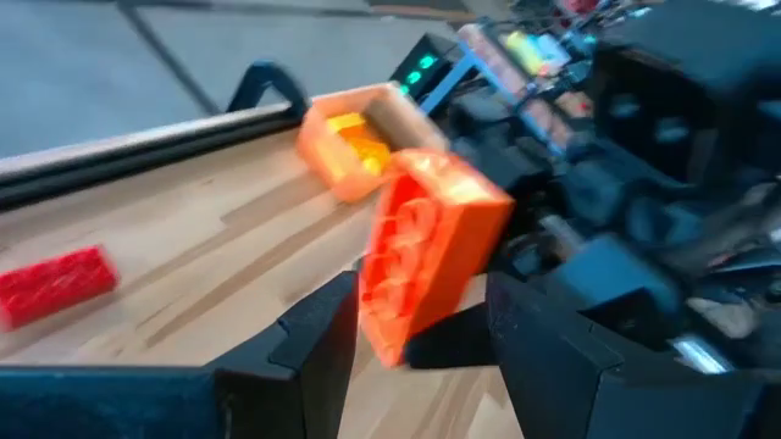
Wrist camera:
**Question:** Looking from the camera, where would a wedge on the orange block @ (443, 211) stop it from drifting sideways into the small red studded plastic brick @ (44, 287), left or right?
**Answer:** Left

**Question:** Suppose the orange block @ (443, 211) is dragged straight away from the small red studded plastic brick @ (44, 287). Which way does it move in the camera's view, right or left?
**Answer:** Right

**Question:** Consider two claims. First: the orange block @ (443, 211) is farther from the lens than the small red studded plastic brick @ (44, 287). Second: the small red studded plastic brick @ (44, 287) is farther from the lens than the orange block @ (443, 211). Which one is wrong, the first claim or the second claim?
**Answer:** The first claim

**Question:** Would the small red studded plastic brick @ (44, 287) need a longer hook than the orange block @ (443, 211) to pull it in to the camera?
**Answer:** Yes

